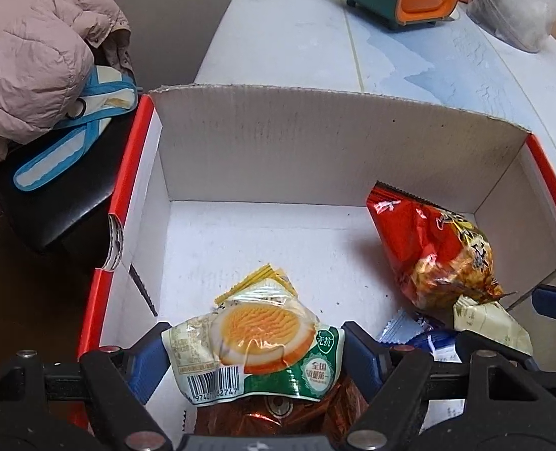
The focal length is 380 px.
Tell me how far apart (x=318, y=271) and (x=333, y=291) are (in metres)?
0.02

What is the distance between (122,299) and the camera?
0.16 meters

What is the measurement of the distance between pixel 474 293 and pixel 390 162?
4.39 inches

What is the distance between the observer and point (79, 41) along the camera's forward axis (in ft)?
2.06

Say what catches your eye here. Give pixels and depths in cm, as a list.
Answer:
- biscuit packet (256, 347): 12.2 cm

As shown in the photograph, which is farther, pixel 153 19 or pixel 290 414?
pixel 153 19

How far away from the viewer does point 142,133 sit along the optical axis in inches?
7.67

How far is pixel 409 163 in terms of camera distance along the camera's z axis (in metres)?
0.27

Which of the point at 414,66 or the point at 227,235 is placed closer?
the point at 227,235

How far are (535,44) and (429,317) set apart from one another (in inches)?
27.26

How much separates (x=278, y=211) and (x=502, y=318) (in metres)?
0.18

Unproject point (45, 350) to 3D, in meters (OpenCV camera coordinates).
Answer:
(-0.637, 0.342, 0.855)

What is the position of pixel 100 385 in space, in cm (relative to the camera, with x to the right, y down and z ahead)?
(-4.1, 3.7, 7.5)

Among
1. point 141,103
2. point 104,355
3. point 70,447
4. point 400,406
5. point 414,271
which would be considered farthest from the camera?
point 414,271

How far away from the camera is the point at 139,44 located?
1.07 meters

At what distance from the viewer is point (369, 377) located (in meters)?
0.11

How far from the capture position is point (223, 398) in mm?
117

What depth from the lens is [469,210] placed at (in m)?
0.31
